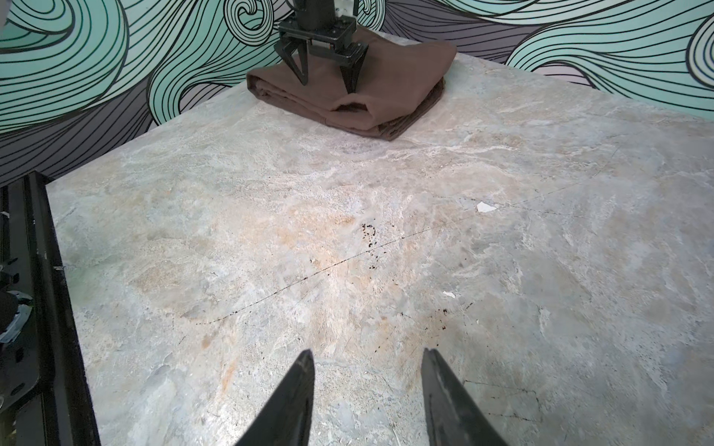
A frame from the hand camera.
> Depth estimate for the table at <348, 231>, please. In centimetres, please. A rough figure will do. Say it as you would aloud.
twenty-nine centimetres
